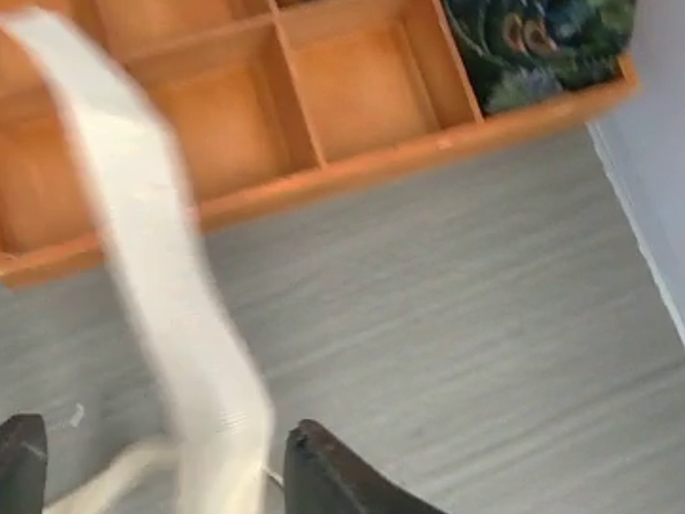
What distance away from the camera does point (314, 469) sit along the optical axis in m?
0.12

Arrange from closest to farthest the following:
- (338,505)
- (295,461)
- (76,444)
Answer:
(338,505) → (295,461) → (76,444)

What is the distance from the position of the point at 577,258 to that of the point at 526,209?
4.0cm

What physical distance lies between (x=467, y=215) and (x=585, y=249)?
7.0 centimetres

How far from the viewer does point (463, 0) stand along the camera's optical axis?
451 millimetres

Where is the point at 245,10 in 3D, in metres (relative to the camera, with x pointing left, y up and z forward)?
(0.056, 0.137, 0.471)

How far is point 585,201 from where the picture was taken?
505 millimetres

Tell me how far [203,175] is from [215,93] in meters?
0.05

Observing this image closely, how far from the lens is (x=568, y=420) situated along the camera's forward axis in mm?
477

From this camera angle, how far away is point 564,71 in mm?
442

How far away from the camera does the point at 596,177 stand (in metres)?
0.51

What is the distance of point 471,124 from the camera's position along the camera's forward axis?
1.464 feet

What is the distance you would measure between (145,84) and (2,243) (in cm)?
11.5

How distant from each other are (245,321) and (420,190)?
124mm

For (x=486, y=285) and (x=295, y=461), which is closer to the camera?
(x=295, y=461)

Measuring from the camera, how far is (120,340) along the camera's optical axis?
427mm

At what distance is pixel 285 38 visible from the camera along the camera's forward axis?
16.91 inches

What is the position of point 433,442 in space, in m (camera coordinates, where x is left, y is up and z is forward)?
(-0.048, -0.101, 0.456)

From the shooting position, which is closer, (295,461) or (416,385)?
(295,461)

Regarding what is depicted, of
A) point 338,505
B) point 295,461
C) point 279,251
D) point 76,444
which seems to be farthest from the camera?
point 279,251

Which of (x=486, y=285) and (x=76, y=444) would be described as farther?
(x=486, y=285)

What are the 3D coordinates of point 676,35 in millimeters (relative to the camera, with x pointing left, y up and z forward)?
(-161, 108, 459)

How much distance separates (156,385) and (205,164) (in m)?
0.12
